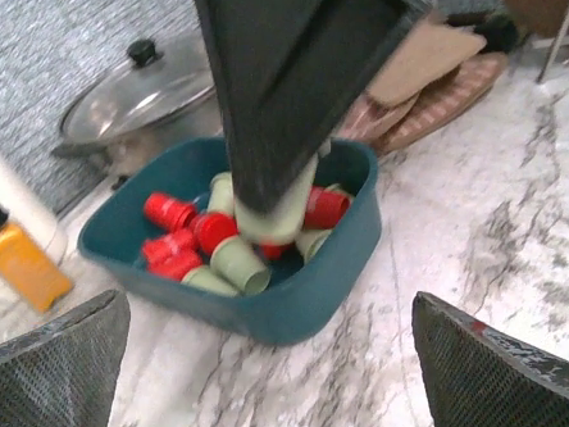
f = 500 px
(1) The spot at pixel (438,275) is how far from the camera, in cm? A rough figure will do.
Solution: 34 cm from the camera.
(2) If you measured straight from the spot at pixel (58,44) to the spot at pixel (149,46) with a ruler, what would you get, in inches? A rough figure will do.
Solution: Best guess: 6 in.
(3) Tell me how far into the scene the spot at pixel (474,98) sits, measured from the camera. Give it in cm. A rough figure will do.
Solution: About 47 cm.
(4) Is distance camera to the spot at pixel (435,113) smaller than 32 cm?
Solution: Nope
